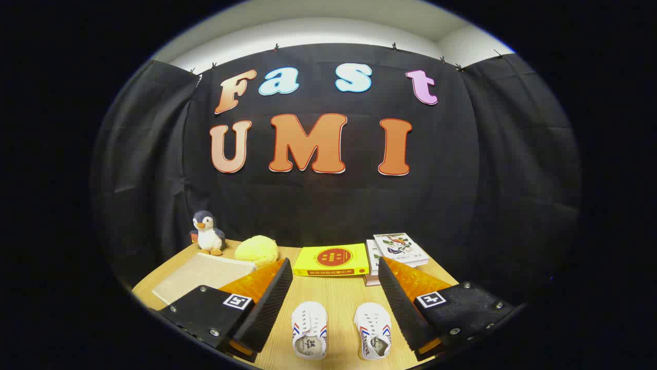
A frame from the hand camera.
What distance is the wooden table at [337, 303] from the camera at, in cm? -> Around 34.9 centimetres.
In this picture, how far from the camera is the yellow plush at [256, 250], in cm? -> Around 48.7 centimetres.
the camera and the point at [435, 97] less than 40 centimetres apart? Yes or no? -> No.
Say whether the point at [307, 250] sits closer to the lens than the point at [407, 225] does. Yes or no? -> Yes.
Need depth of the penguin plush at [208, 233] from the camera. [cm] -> Around 54.2 centimetres.
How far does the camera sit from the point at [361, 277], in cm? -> Around 46.3 centimetres.
